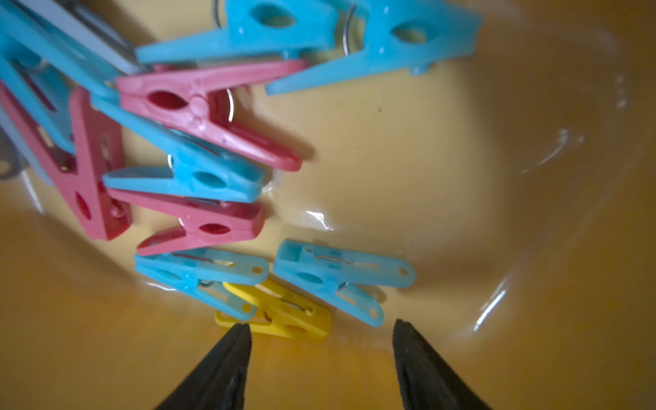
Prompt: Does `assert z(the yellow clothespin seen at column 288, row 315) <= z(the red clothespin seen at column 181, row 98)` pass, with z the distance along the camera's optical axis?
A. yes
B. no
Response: B

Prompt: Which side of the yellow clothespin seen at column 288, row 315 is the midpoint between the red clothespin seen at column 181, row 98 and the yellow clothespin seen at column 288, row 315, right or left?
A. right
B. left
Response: B

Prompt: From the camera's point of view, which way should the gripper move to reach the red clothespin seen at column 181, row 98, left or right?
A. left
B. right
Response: A

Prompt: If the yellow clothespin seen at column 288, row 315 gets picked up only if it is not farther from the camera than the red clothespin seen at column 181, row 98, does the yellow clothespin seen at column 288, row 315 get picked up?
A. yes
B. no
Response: B

